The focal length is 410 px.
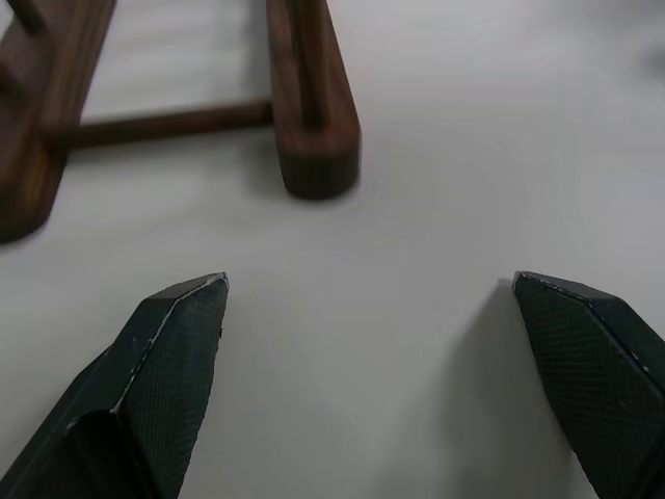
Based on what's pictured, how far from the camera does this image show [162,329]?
0.068 m

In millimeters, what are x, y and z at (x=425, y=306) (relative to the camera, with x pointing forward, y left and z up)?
(104, -23, -14)

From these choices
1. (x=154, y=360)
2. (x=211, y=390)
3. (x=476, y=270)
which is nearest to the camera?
(x=154, y=360)

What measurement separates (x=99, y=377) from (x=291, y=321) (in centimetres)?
4.7

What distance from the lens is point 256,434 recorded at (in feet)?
0.277

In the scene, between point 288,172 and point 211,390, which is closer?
point 211,390

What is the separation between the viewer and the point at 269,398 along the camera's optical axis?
89 millimetres

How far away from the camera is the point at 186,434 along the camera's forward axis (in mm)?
76

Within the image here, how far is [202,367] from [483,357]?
64 mm

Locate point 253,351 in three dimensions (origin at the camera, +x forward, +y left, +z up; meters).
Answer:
(0.095, 0.019, -0.024)

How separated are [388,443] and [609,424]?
41 millimetres

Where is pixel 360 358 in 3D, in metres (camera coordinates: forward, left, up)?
(0.097, -0.006, -0.025)

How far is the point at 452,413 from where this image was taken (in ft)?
0.293

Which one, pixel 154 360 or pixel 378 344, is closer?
pixel 154 360

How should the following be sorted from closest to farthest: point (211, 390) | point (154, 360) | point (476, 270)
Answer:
point (154, 360)
point (211, 390)
point (476, 270)

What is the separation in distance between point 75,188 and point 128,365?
3.50 inches

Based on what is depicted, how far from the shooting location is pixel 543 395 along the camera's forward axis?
3.60 inches

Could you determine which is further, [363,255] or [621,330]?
[363,255]

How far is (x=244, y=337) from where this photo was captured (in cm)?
9.7

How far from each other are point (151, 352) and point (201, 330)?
0.88 inches

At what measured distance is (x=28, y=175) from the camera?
4.66 inches

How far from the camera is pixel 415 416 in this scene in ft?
0.290

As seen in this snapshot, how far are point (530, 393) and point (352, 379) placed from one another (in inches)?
1.58
